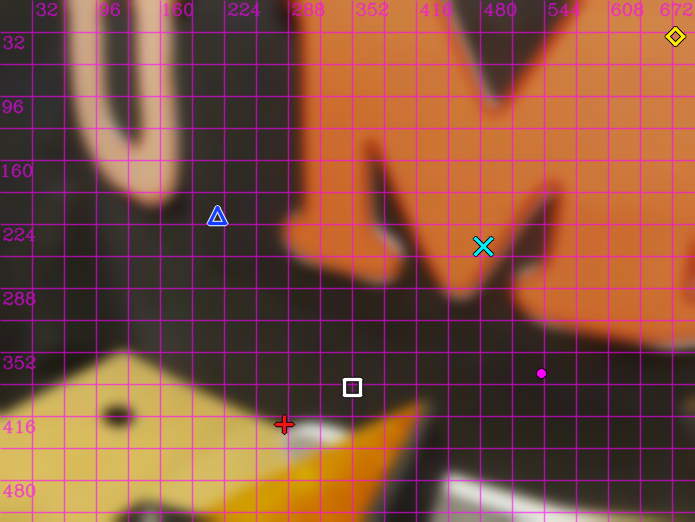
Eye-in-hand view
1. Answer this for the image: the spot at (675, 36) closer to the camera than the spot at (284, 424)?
Yes
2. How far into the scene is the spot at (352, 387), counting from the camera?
54.2cm
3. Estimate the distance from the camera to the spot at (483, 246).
35.9cm
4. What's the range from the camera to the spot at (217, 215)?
50.7cm
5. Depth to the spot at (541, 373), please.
40.3cm
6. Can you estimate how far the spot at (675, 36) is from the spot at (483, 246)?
19.6cm
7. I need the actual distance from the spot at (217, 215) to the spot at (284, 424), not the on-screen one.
35.1cm
